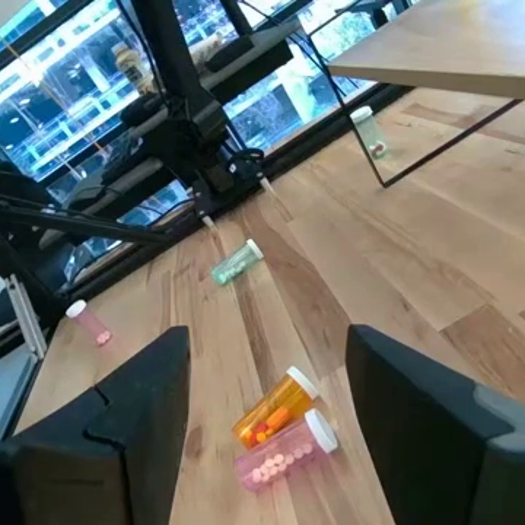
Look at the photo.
Q: If the end effector travels 3 inches straight along where it's pointed, does it stop short of the pink bottle at 304,442? Reply YES or NO.
A: YES.
Q: alignment move for the pink bottle at 304,442?
A: Right 1.4 inches and down 6.3 inches.
